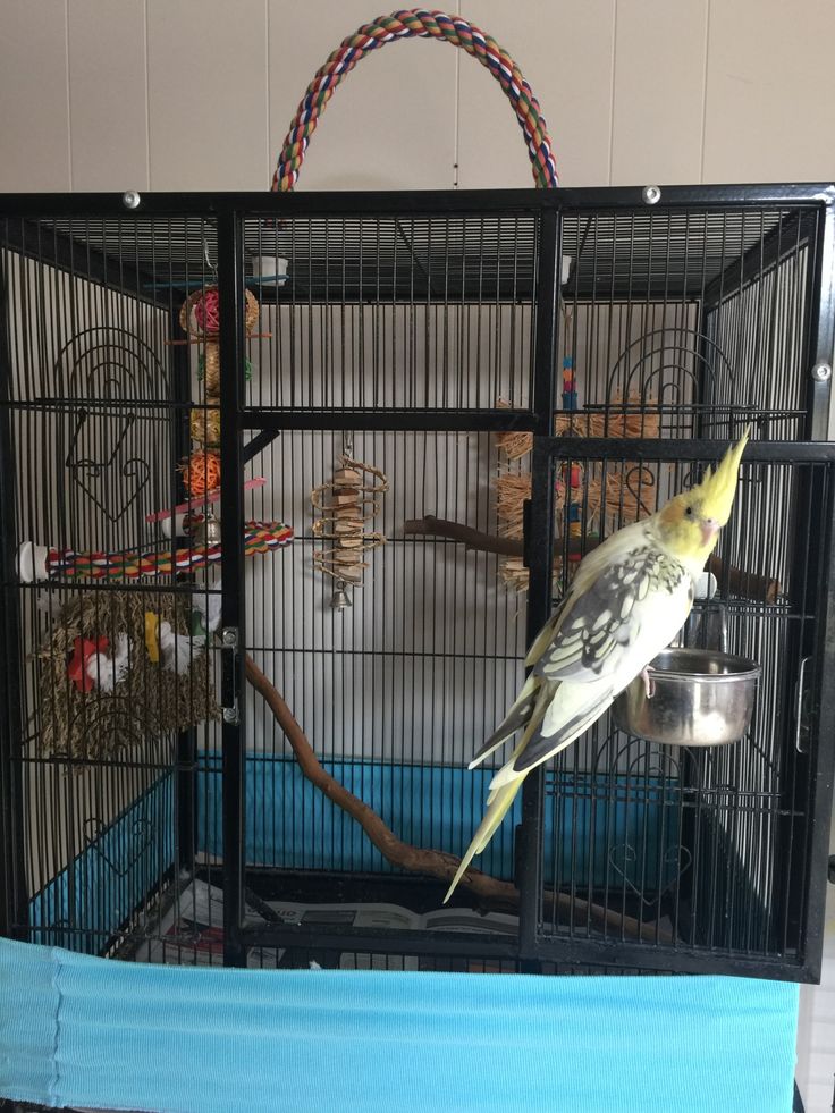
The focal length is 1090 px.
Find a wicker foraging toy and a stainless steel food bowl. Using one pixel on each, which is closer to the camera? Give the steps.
Wicker foraging toy: at (575, 482), depth ≈ 99.6 cm
Stainless steel food bowl: at (691, 699), depth ≈ 65.8 cm
Comparison: 65.8 < 99.6
Closer: stainless steel food bowl
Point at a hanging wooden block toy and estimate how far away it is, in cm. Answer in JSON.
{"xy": [347, 523], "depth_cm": 102.6}
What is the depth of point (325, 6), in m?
1.011
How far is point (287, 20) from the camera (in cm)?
101.9
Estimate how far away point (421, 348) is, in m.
1.070
